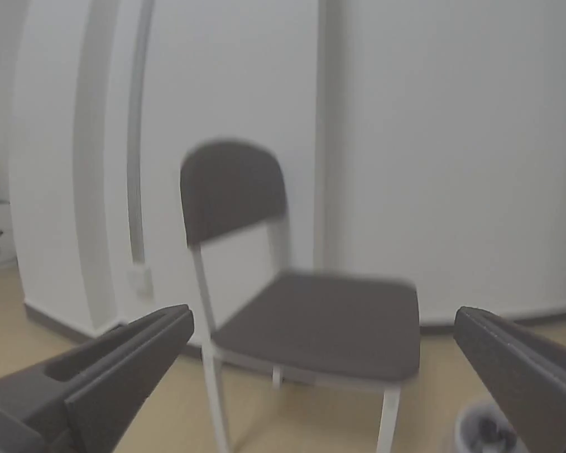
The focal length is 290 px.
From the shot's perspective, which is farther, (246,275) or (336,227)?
(336,227)

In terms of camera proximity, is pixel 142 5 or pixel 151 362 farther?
pixel 142 5

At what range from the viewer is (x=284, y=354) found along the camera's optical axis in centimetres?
49.1

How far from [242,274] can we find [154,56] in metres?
0.78

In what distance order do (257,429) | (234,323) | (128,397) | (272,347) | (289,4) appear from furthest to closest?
(257,429), (289,4), (234,323), (272,347), (128,397)

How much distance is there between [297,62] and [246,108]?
20.2 centimetres

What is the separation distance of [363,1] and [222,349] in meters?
1.22

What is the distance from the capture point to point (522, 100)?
0.81 metres

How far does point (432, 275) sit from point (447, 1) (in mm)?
1111

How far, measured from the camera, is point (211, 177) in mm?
538

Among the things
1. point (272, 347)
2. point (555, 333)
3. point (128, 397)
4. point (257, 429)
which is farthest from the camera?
point (555, 333)

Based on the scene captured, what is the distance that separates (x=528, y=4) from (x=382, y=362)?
1414mm

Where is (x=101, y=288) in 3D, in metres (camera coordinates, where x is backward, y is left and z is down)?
(-1.043, 0.697, 0.258)

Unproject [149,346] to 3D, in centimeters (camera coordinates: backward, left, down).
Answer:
(-8.1, 3.9, 3.6)

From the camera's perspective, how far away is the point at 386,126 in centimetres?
97.5

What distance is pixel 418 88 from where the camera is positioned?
91.0 centimetres

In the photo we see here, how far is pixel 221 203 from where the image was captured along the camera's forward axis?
561mm

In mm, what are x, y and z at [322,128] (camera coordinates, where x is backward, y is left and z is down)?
(-961, -136, -341)

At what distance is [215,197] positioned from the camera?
1.790 ft

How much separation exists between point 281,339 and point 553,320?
134.1 centimetres

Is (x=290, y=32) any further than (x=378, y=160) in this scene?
No

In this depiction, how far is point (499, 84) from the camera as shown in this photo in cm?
82.3

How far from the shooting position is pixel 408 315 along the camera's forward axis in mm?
553
